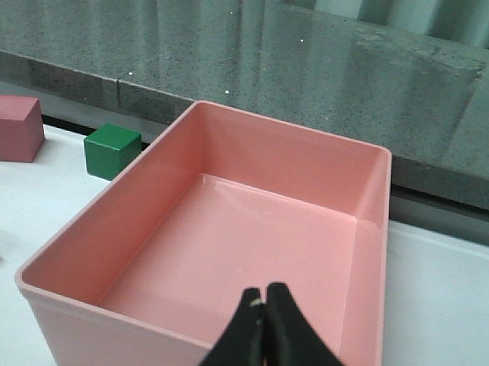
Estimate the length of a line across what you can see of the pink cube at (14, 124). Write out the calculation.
True span: about 8.1 cm
Edge pixels: (14, 96), (14, 161)
Span in pixels = 161 - 96 = 65 px
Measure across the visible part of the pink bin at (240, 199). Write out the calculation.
True span: about 25.3 cm
Edge pixels: (45, 244), (385, 260)
Span in pixels = sqrt((385 - 45)^2 + (260 - 244)^2) = 340 px
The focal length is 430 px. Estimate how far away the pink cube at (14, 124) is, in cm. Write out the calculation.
Depth = focal length * true span / span in pixels = 430 * 8.1 / 65 = 53.6 cm
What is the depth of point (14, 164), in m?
0.53
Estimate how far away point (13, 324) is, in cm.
36.2
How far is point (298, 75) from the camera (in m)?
0.67
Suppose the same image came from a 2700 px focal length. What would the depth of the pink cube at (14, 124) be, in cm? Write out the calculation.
Depth = focal length * true span / span in pixels = 2700 * 8.1 / 65 = 336.5 cm
